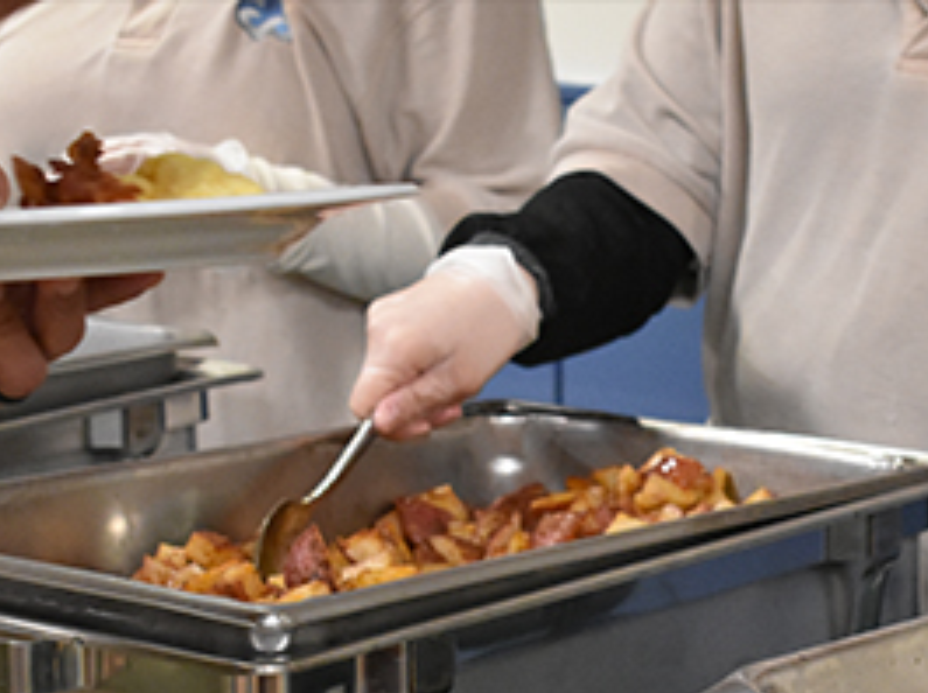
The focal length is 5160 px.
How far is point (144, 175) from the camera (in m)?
2.352
